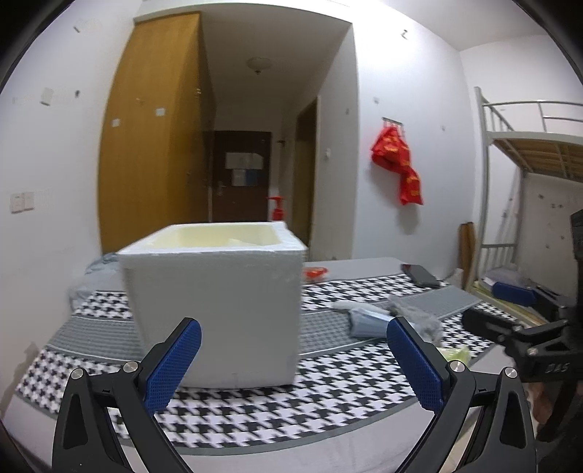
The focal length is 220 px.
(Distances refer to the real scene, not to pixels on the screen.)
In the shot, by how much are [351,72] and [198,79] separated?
4.668ft

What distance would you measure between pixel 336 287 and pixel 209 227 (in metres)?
0.319

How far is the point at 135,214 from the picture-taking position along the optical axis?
121.9cm

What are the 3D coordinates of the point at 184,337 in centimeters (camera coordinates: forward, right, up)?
(9.0, -5.0, -3.9)

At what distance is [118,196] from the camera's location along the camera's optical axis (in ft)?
3.765

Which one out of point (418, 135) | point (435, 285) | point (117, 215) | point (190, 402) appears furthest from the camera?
point (418, 135)

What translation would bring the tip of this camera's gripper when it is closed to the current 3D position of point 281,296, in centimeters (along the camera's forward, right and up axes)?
(6.2, -1.0, -0.3)

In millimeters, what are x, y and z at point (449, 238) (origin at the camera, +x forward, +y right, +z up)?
(1851, 1563, 155)

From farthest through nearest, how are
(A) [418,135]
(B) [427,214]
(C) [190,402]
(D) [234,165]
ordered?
1. (D) [234,165]
2. (B) [427,214]
3. (A) [418,135]
4. (C) [190,402]

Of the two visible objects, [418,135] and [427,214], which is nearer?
[418,135]

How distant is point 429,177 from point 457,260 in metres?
1.028

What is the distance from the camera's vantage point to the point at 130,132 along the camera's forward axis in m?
1.047

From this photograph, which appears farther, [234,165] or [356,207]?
[234,165]

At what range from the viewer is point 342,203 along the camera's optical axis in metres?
1.687

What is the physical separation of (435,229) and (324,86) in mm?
1773

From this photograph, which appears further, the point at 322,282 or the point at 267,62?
the point at 267,62

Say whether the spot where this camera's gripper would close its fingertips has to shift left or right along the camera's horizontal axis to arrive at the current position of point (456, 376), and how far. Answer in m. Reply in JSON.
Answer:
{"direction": "right", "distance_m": 0.059}

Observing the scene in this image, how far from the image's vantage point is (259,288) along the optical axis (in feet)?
0.614

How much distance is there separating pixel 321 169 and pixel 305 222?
1.006 metres

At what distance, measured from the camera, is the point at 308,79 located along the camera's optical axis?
7.185 feet

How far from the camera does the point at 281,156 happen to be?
357.9cm

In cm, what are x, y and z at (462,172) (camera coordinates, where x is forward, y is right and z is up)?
(170.5, 173.6, 83.1)

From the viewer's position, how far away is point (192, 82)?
1379 mm

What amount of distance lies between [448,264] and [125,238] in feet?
9.433

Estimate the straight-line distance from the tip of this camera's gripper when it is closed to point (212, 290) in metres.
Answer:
0.084

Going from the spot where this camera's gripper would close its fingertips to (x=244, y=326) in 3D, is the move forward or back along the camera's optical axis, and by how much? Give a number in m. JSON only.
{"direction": "forward", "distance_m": 0.064}

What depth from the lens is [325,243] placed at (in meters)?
2.033
